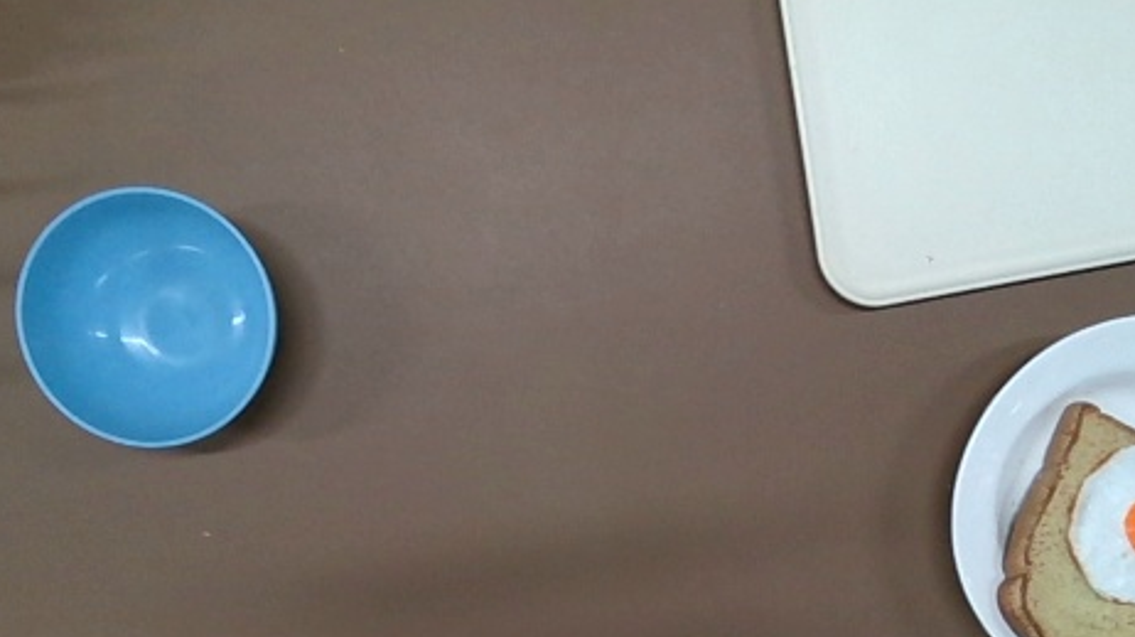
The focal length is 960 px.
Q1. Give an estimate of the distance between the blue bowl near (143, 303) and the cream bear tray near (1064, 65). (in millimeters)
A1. about 539 millimeters

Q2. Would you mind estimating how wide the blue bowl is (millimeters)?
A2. about 134 millimeters

